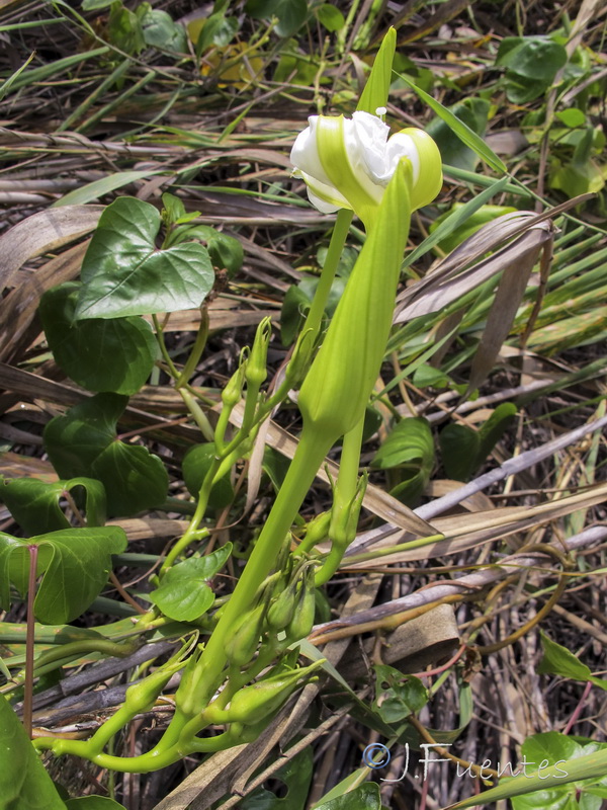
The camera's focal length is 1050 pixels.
Q1. Is the green flower tube at column 360, row 323 or the green leaf at column 139, row 266 the nearer one?
A1. the green flower tube

Q2. Is it the case that the green grass blade at column 458, row 128 lies farther from the camera than the flower corolla? True or false?
A2. true

Q3. Find the distance between the green leaf at column 139, row 266 and the flower corolla at column 363, row 162.
A3. around 13.0 cm

Q4. How far into the scene is the green stem at column 258, row 564, counting from the camera?
A4. around 21.5 cm

Q5. Less than 20 cm from the camera: is that where the point at column 177, row 436 is? True or false?
A5. false

